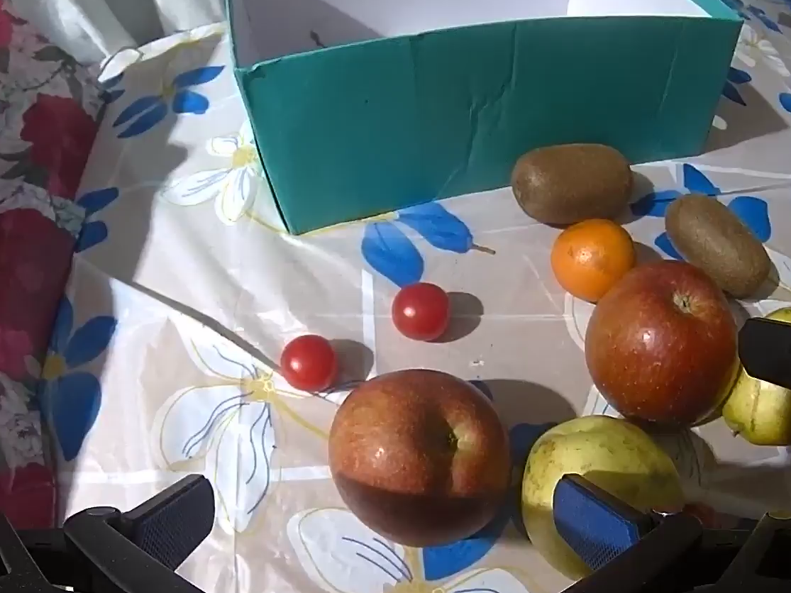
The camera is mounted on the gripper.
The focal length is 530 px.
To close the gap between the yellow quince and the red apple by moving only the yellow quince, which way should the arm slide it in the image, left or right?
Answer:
left
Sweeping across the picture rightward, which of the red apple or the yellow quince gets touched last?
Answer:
the yellow quince
